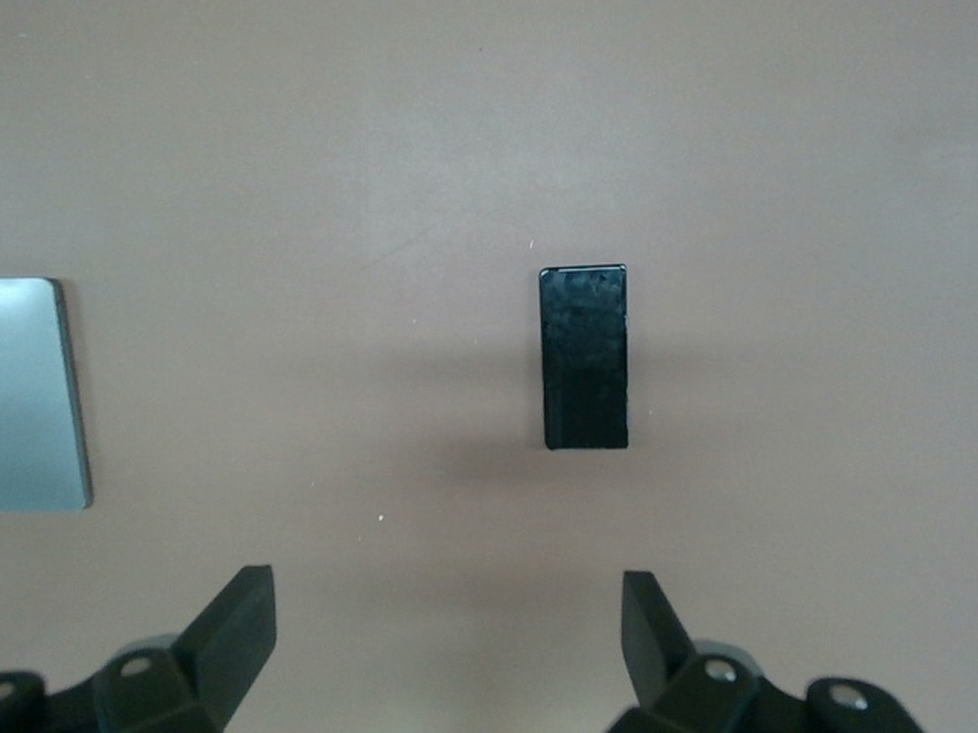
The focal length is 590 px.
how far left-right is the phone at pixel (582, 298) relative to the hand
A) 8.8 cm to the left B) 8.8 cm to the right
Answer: B
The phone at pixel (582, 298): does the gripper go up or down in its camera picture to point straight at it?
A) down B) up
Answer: B
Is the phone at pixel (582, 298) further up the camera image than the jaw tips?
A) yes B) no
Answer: A
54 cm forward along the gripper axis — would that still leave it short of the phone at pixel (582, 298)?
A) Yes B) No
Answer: B
